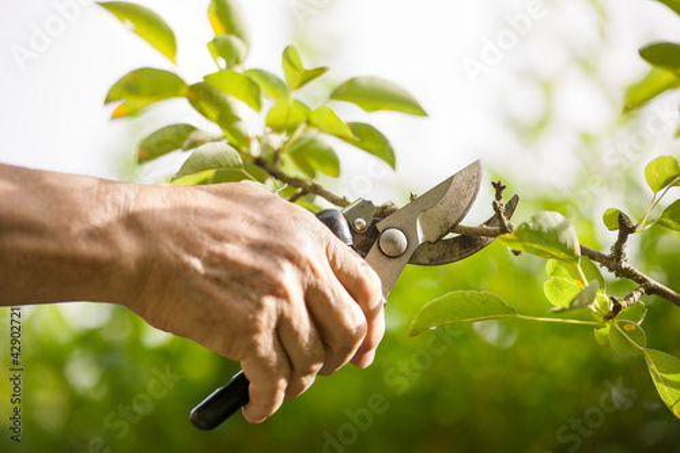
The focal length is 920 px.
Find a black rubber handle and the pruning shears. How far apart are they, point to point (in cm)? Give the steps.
Black rubber handle: pixel (238, 381), depth ≈ 45.5 cm
Pruning shears: pixel (386, 253), depth ≈ 49.2 cm
Gap in the image plane ≈ 9.8 cm
Depth gap = 49.2 - 45.5 = 3.7 cm
Distance = sqrt(gap in the image plane^2 + depth gap^2) = sqrt(9.8^2 + 3.7^2) = 10.5 cm
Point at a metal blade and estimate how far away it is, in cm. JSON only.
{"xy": [425, 221], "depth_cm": 49.1}
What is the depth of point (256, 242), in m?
0.431
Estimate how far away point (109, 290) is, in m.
0.417
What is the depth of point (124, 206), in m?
0.419
